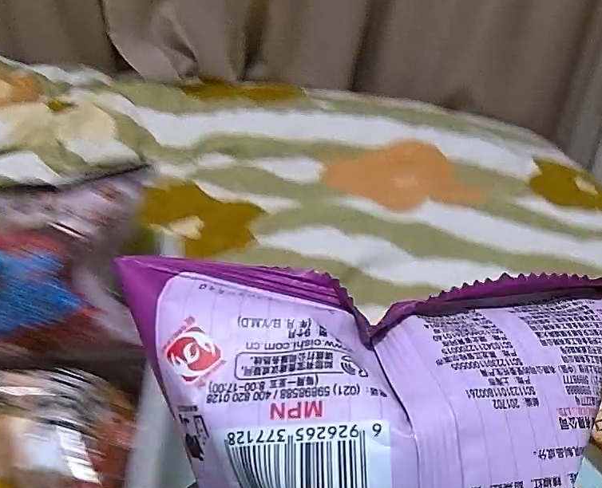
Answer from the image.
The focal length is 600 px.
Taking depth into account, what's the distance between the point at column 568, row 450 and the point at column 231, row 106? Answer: Around 111cm
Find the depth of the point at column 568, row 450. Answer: Around 10cm
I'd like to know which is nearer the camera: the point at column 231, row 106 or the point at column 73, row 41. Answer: The point at column 231, row 106
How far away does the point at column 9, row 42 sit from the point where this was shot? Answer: Around 132cm
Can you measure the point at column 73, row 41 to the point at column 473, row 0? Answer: Around 95cm
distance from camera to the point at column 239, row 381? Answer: Around 10cm
